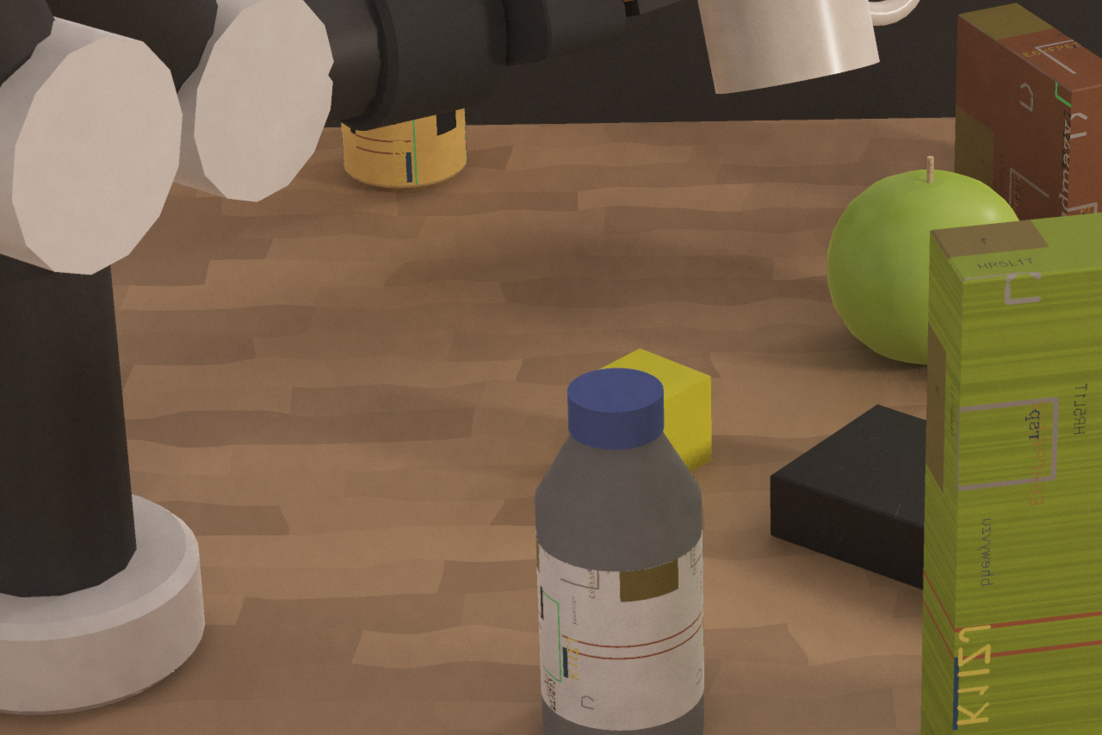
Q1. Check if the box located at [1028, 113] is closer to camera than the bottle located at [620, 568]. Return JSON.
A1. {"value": false}

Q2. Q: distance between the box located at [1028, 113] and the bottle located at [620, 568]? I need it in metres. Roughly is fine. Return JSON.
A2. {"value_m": 0.4}

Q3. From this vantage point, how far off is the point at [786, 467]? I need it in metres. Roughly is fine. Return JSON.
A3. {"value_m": 1.3}

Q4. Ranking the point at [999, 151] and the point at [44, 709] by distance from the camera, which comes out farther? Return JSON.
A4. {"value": "point at [999, 151]"}

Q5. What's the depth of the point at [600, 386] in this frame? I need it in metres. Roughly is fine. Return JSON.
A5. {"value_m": 1.2}

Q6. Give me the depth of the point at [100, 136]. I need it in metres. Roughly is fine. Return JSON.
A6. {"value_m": 1.2}

